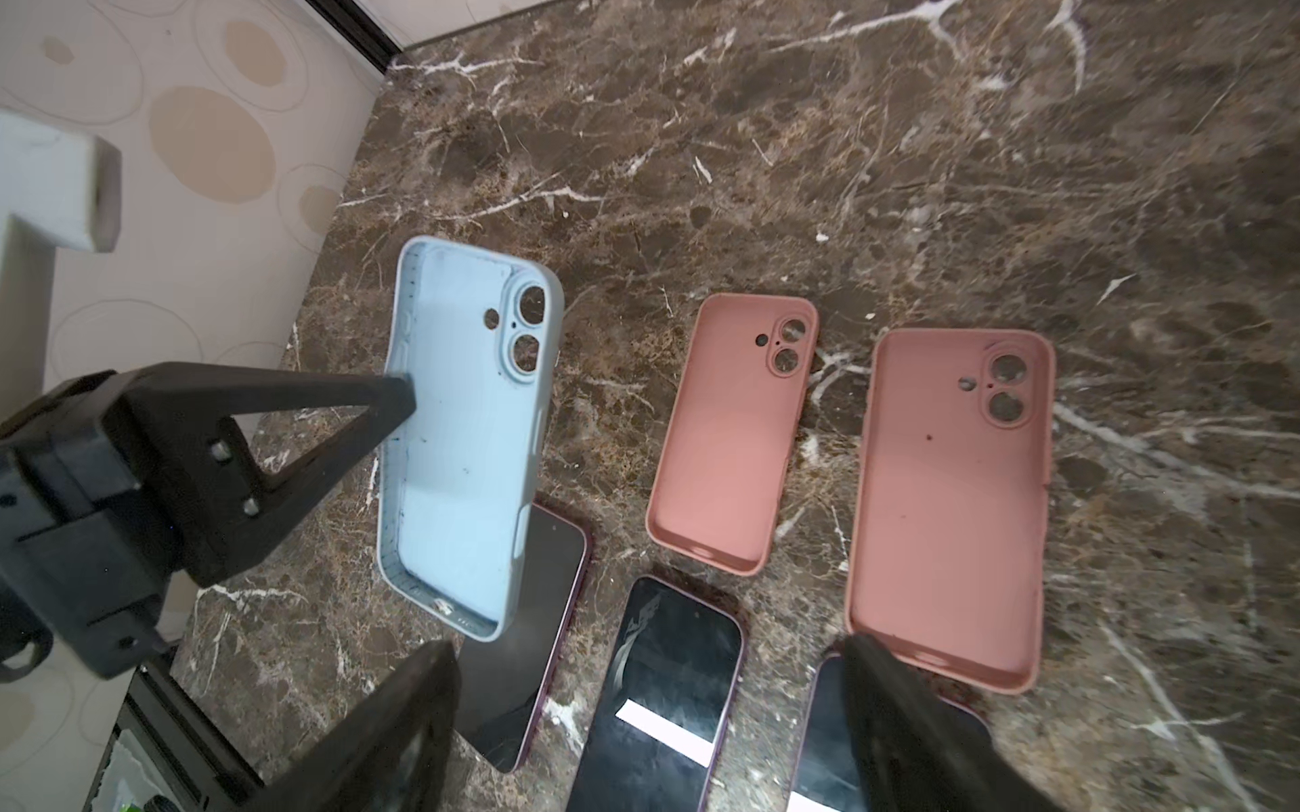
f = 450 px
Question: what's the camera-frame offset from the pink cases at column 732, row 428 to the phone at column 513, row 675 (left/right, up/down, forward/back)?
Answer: Left: 137 mm; down: 151 mm; forward: 25 mm

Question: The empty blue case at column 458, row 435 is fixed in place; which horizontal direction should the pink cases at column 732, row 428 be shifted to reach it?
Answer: Left

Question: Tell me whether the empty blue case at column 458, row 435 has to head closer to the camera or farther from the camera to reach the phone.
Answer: Farther

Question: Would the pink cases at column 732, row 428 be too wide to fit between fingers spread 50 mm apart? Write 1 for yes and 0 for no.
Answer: 1

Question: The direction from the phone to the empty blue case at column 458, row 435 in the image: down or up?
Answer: Up

